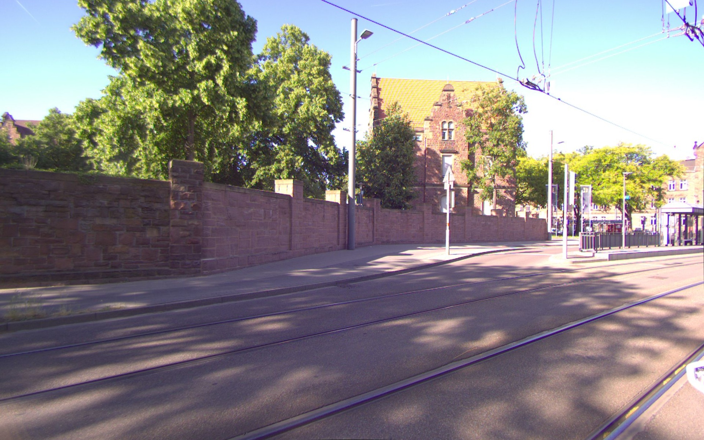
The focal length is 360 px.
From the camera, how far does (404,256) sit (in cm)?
1438

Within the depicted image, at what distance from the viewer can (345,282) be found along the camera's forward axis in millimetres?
9103

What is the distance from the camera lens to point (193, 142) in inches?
698

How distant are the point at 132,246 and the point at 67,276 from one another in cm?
131

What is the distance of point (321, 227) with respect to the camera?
1528 centimetres

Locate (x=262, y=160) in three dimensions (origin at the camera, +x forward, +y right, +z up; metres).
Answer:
(33.02, -8.43, 5.51)

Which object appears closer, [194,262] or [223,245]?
[194,262]

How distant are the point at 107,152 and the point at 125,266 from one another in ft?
27.8

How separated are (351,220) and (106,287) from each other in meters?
10.9

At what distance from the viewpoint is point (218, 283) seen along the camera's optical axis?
7.88m

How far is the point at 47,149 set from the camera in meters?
58.8

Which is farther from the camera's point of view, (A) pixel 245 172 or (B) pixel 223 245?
(A) pixel 245 172

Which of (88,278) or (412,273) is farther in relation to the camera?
(412,273)

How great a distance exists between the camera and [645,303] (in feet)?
23.4

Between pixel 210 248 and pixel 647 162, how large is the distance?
5854cm

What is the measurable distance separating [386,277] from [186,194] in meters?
5.56

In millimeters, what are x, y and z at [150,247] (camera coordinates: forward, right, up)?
(8554, -4848, -562)

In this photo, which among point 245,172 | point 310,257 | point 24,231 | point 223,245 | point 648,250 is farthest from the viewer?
point 245,172

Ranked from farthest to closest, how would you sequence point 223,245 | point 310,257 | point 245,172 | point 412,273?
point 245,172 → point 310,257 → point 412,273 → point 223,245

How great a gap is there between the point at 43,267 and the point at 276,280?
474 centimetres

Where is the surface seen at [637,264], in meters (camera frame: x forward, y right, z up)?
(13.96, 10.91, -1.56)

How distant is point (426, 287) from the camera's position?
8.66 metres

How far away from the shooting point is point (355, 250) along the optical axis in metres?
15.3
